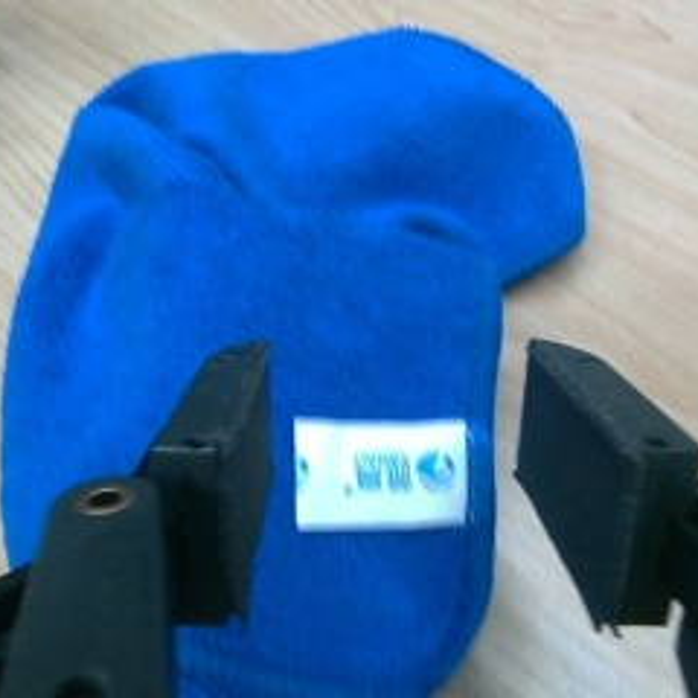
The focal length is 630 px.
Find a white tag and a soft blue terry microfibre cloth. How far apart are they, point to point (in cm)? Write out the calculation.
White tag: pixel (382, 472), depth ≈ 12.5 cm
Soft blue terry microfibre cloth: pixel (309, 196), depth ≈ 18.6 cm
Difference in the image plane ≈ 7.2 cm
Depth difference = 18.6 - 12.5 = 6.1 cm
Total distance = sqrt(difference in the image plane^2 + depth difference^2) = sqrt(7.2^2 + 6.1^2) = 9.4 cm
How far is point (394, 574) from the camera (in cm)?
12.1
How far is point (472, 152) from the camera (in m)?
0.19
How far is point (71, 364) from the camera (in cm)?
14.8
